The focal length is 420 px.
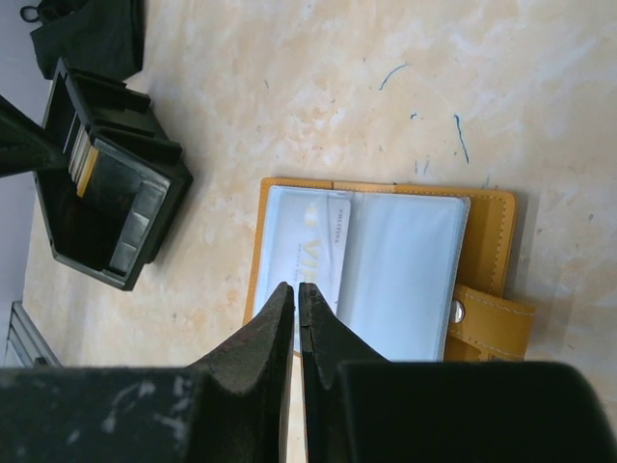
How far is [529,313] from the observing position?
0.500ft

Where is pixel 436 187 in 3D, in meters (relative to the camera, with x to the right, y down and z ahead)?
(0.059, -0.020, 0.193)

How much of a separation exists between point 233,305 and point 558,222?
0.212m

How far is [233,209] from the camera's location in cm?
30.6

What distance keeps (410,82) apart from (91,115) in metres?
0.242

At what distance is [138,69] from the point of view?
1.428 ft

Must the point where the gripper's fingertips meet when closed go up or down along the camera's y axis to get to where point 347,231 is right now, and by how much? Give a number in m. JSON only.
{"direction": "up", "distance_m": 0.021}

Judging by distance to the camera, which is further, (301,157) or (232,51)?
(232,51)

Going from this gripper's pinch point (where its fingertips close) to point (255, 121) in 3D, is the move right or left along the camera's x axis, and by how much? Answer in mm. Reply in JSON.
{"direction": "left", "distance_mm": 33}

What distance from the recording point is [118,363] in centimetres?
43.0

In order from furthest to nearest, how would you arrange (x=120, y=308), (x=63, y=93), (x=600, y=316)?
(x=120, y=308)
(x=63, y=93)
(x=600, y=316)

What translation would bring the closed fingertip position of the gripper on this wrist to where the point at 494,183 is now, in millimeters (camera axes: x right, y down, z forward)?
(84, -42, 30)

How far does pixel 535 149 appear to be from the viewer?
0.168 metres

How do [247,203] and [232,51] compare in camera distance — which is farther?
[232,51]

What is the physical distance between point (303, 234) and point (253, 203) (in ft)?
0.213

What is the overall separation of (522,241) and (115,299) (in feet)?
1.338

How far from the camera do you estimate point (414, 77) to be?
8.23 inches

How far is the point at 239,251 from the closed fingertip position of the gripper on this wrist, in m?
0.156

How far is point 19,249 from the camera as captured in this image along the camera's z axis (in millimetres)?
738

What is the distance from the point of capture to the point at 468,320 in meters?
0.163

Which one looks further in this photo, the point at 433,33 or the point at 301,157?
the point at 301,157

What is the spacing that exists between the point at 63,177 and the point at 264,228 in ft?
0.867

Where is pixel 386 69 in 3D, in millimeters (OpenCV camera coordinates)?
(41, -86, 221)

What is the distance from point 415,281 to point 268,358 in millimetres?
112

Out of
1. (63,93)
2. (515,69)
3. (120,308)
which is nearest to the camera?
(515,69)

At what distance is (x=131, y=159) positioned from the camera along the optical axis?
0.302m

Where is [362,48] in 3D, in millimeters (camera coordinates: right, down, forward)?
(30, -102, 233)
